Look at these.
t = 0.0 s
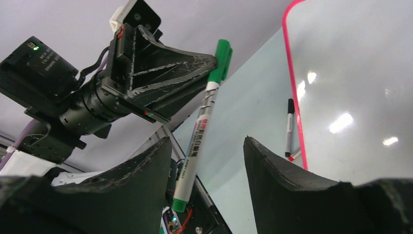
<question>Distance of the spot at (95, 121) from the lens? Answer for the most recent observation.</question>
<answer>246 mm</answer>
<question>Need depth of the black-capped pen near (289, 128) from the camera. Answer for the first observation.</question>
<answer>431 mm</answer>
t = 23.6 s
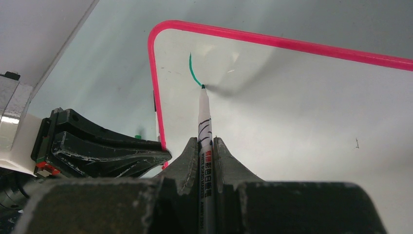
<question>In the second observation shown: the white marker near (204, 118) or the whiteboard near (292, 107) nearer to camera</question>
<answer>the white marker</answer>
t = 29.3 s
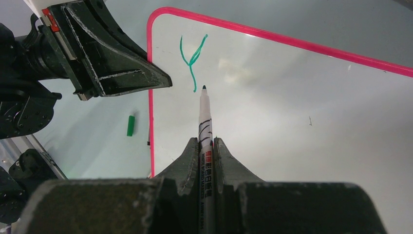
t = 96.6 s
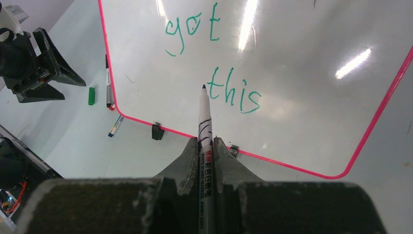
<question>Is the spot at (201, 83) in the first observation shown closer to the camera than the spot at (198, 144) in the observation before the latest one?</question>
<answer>no</answer>
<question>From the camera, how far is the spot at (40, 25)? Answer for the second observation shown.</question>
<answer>453 mm</answer>
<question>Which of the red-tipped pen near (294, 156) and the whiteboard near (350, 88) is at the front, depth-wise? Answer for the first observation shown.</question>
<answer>the whiteboard</answer>
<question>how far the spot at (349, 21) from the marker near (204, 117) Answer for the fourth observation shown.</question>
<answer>196 mm</answer>
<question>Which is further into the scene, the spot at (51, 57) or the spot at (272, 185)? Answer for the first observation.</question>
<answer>the spot at (51, 57)</answer>
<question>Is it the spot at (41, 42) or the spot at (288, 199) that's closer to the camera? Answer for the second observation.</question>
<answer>the spot at (288, 199)</answer>
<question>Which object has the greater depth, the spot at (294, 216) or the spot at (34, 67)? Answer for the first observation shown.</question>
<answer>the spot at (34, 67)</answer>
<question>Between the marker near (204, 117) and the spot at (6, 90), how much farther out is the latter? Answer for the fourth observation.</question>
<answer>414 mm</answer>
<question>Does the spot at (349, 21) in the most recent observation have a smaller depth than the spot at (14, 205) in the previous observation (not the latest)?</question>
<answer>yes</answer>
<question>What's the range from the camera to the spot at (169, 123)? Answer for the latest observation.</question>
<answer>387 mm</answer>
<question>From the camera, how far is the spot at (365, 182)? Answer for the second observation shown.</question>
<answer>196 mm</answer>
